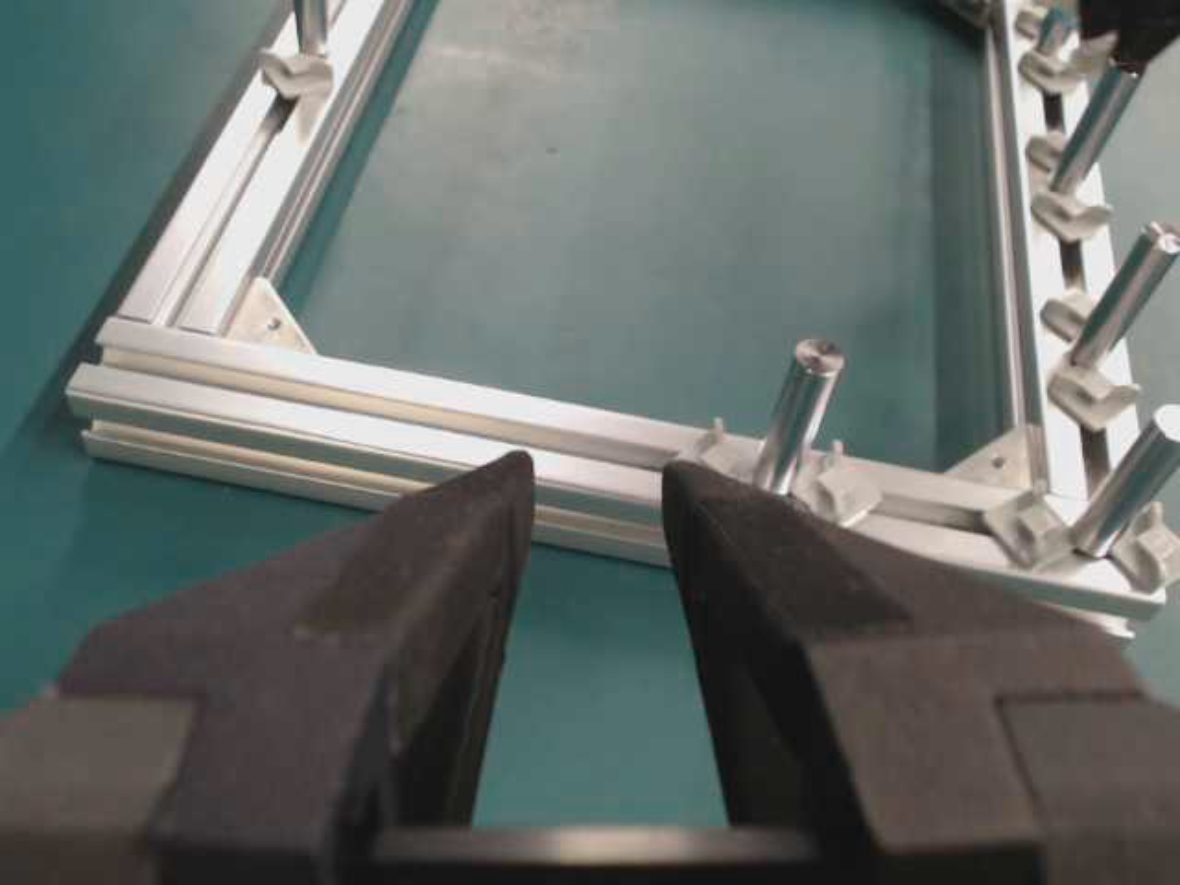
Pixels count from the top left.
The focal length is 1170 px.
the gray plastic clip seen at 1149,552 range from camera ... 12 in.
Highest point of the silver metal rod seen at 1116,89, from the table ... 3 in.
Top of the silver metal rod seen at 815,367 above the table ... 3 in.
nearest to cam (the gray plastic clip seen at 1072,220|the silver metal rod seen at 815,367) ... The silver metal rod.
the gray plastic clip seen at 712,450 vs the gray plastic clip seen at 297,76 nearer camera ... The gray plastic clip seen at 712,450.
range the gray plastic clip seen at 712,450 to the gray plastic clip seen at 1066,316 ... 5 in.
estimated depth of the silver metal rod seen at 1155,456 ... 11 in.
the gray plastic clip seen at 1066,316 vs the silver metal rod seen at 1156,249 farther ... The gray plastic clip.
